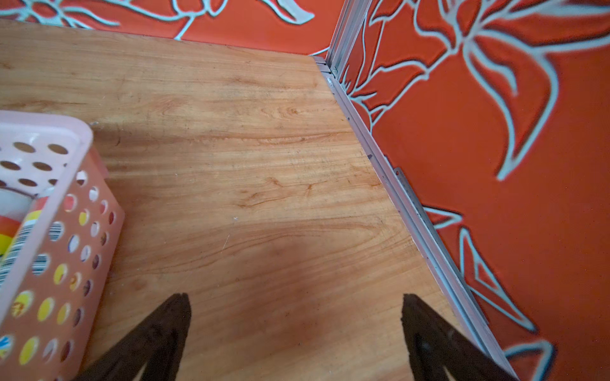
[INFO] more remote of the spot at [139, 152] and the spot at [93, 220]: spot at [139, 152]
[INFO] the spot at [238, 169] observed depth (metres): 0.236
[INFO] the spot at [325, 352] depth (metres): 0.164
[INFO] deeper of the spot at [545, 216] and the spot at [315, 19]: spot at [315, 19]
[INFO] camera depth of the spot at [345, 228] (metres): 0.230
